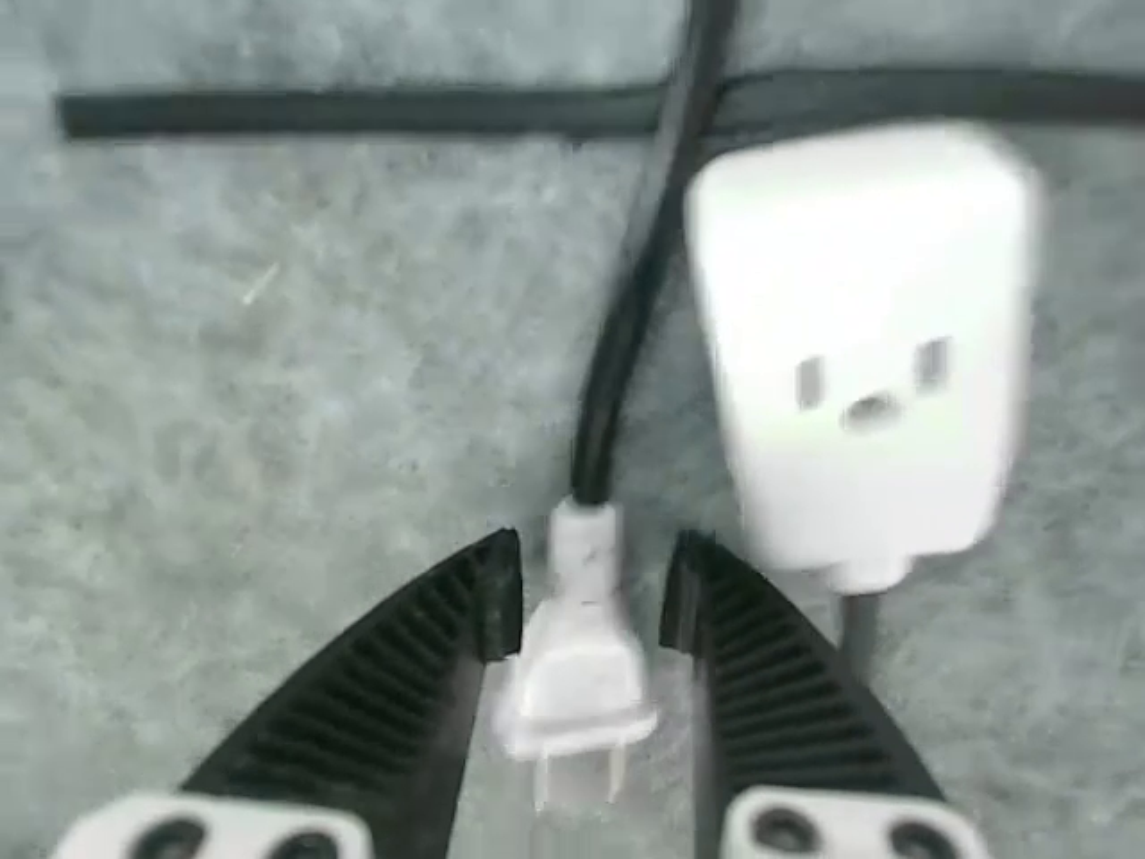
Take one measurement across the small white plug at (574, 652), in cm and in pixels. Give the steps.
True size: about 1.9 cm
Opposite edges: (512, 664), (638, 641)
Apparent size = sqrt((638 - 512)^2 + (664 - 641)^2) = 128 px
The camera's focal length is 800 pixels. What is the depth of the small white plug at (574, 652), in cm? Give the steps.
Depth = focal length * true size / apparent size = 800 * 1.9 / 128 = 11.9 cm
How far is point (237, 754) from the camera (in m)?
0.080
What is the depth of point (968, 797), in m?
0.146
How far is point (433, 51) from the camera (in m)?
0.090
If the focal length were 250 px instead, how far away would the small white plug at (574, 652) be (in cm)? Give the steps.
Depth = focal length * true size / apparent size = 250 * 1.9 / 128 = 3.7 cm
